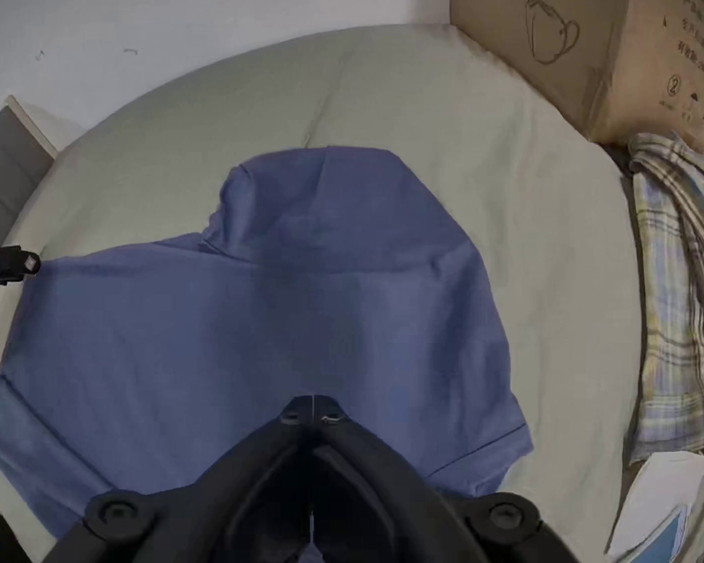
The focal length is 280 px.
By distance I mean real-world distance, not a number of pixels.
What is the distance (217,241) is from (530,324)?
24.2 cm

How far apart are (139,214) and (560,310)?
0.44 m

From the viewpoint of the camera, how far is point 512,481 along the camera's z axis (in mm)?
130

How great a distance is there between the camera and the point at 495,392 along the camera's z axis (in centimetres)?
15.6

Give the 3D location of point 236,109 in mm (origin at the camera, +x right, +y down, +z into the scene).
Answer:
(-175, -275, 368)

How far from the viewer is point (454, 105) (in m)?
0.30

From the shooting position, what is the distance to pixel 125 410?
150mm

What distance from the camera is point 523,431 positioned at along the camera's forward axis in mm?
142

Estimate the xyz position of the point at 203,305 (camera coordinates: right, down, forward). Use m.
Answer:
(-0.110, 0.019, 0.191)

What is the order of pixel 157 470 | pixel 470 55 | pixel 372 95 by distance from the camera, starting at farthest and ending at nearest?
pixel 470 55
pixel 372 95
pixel 157 470

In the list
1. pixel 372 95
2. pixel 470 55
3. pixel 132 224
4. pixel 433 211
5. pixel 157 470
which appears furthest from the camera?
pixel 470 55

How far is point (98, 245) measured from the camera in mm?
267

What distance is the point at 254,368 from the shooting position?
17.1 centimetres

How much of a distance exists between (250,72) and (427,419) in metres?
0.65

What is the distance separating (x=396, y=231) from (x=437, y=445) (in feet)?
0.47

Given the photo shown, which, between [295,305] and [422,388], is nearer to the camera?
[422,388]

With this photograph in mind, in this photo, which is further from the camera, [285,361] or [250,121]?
[250,121]

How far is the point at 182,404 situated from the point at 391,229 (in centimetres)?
19.3

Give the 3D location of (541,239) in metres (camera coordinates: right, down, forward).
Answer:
(0.161, -0.034, 0.204)

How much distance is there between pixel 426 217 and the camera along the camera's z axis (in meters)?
0.21

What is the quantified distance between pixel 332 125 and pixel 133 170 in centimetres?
33.0

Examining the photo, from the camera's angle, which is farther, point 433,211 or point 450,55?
point 450,55

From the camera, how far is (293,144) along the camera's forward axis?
293 mm
